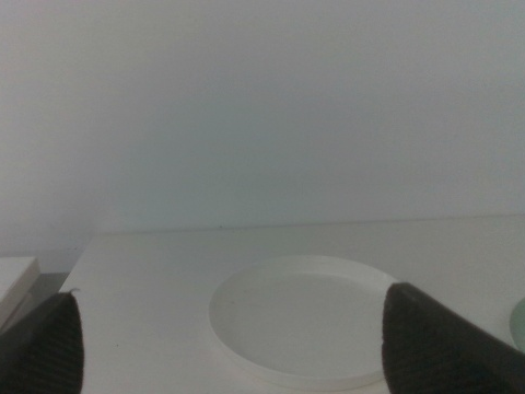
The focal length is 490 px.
Prompt: Tell me which way, left or right, the TCP should go for the white bowl at (305,317). Answer in JSON.
Response: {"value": "right"}

Prompt: If I'm looking through this camera, how far away is the white bowl at (305,317), in centimeters? Round it. Answer in JSON.
Response: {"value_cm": 45}

